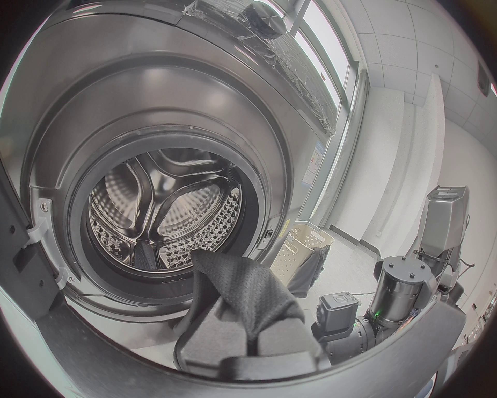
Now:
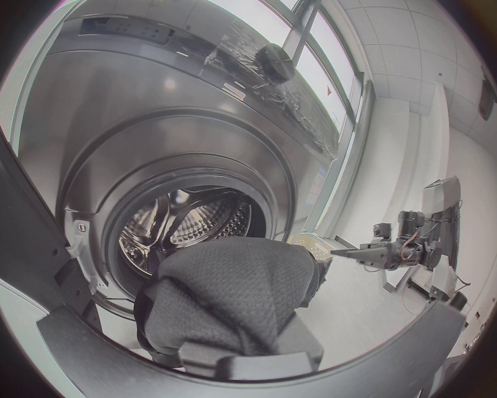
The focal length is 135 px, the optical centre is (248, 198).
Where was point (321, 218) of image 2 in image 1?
[316, 207]
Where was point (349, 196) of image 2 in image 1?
[343, 185]
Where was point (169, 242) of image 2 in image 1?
[156, 233]
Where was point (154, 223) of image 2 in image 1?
[138, 213]
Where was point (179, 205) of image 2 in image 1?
[165, 192]
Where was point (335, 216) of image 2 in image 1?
[330, 205]
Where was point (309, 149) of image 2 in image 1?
[305, 118]
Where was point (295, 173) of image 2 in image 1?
[291, 144]
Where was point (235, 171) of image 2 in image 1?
[218, 133]
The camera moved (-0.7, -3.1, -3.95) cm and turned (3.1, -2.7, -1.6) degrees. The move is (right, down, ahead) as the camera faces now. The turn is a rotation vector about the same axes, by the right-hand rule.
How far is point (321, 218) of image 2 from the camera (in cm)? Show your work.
Same point in image 1: (316, 207)
Lens distortion: too large to triangulate
Estimated depth: about 194.7 cm
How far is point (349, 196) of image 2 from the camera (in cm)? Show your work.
Same point in image 1: (343, 185)
Lens distortion: too large to triangulate
Estimated depth: about 187.6 cm
